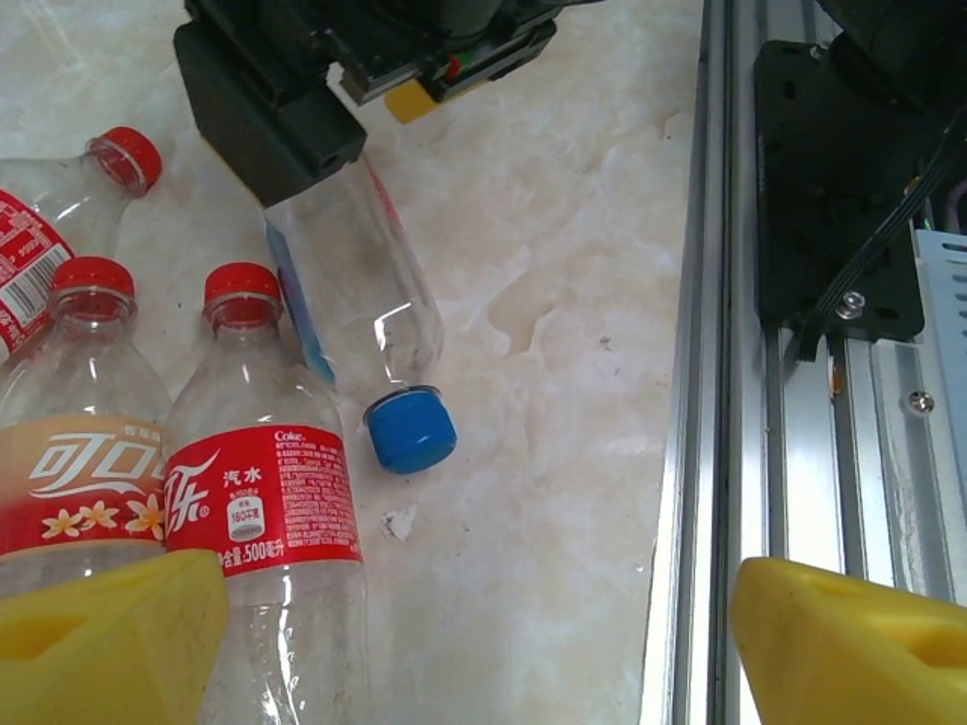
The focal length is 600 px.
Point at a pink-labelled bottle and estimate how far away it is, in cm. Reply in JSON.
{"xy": [257, 487], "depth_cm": 18.3}
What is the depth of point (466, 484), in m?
0.245
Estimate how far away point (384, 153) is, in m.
0.330
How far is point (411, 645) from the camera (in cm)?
21.8
